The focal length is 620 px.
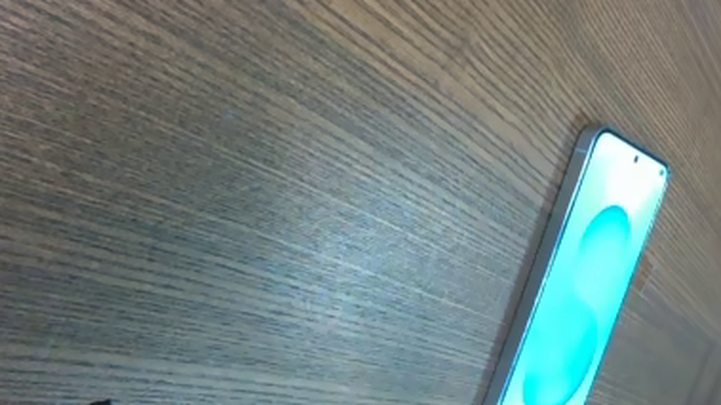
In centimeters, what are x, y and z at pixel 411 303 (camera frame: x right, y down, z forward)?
(1.7, 3.2, 19.3)

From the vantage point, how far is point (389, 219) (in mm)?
178

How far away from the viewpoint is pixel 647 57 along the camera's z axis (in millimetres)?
243

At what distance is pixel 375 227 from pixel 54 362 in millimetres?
83

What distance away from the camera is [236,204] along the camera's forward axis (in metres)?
0.15

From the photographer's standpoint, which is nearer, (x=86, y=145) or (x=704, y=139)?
(x=86, y=145)

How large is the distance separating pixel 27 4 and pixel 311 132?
6.3cm

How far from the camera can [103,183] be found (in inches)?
5.03

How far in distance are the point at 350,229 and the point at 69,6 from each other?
8.4 cm

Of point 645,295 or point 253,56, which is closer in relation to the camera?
point 253,56

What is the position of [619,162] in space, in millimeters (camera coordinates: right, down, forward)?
(103, -16, 235)

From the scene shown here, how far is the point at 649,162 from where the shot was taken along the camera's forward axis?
0.813 ft

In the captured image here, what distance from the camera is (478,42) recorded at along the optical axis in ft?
0.59

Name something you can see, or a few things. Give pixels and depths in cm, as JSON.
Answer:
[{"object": "phone", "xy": [573, 327], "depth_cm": 24.7}]

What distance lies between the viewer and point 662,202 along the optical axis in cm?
28.9

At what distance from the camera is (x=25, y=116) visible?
11.7 centimetres

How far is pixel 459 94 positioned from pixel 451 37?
0.02 metres

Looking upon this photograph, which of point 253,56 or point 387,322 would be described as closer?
point 253,56
